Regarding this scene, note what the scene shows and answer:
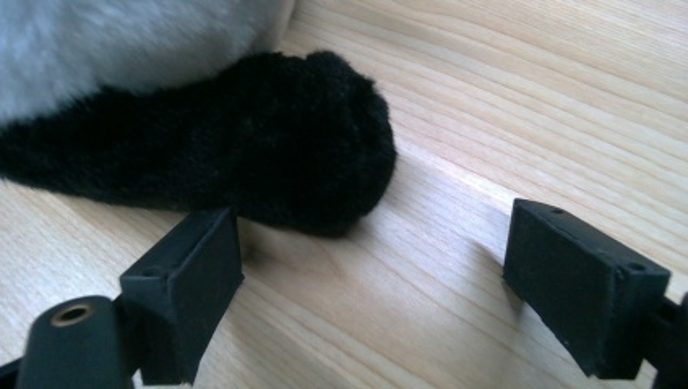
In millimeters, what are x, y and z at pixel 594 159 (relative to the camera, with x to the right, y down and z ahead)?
(92, -13, 128)

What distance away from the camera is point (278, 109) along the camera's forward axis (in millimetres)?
97

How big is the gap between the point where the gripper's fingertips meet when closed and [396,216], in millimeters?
10

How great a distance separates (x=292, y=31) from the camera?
158mm

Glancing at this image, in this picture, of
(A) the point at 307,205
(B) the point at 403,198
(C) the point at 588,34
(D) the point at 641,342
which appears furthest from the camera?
(C) the point at 588,34

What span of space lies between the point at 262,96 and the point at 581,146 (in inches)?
4.58

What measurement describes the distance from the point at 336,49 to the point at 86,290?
128 millimetres

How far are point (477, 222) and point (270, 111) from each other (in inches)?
2.96

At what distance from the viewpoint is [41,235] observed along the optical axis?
113 mm

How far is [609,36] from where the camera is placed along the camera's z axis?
0.159 metres

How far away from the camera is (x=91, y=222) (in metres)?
0.116

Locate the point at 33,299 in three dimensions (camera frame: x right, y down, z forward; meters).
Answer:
(-0.093, 0.032, 0.105)

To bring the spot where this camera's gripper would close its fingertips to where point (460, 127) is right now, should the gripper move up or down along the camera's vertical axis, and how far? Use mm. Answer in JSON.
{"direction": "up", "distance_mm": 32}

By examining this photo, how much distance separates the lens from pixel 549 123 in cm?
13.6

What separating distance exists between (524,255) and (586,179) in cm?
6.2

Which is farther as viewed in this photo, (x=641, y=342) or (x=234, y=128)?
(x=234, y=128)

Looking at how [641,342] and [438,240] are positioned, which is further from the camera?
[438,240]

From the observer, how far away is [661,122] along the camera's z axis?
13.6cm

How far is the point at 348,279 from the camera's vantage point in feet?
0.353

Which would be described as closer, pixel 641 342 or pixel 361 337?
pixel 641 342

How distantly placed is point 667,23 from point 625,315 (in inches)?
6.92

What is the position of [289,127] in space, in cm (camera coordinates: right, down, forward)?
(-1.4, -1.7, 9.1)

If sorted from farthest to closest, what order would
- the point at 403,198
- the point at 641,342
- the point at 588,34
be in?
1. the point at 588,34
2. the point at 403,198
3. the point at 641,342

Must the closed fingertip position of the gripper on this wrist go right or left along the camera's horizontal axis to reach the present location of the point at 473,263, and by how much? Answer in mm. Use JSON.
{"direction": "right", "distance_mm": 32}

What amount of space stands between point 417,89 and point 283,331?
104 millimetres

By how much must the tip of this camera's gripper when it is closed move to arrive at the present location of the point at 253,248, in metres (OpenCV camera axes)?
(-0.038, 0.011, 0.001)

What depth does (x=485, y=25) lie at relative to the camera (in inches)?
6.39
